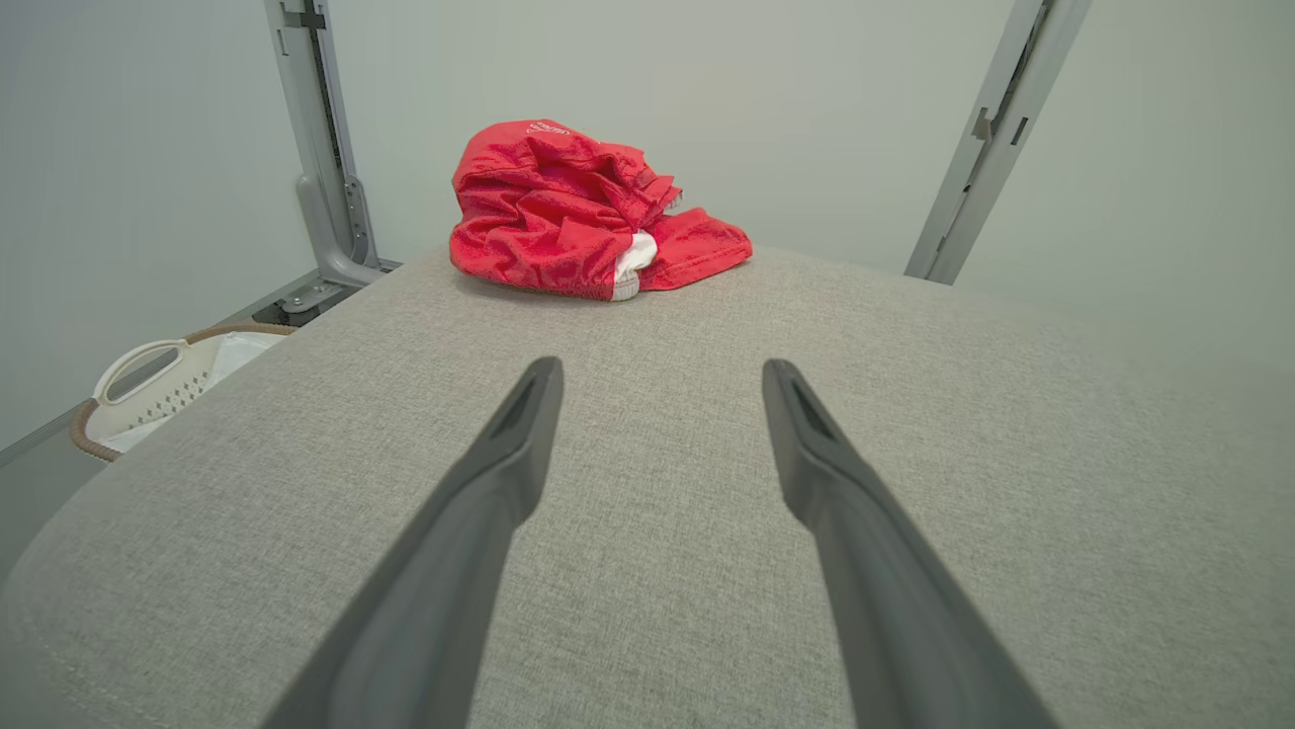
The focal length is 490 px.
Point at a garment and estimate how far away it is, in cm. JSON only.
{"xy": [583, 212], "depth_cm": 36.2}
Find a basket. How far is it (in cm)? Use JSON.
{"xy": [162, 380], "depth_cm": 59.5}
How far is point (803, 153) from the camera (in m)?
0.70
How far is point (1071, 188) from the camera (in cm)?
64.6
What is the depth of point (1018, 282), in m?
0.73
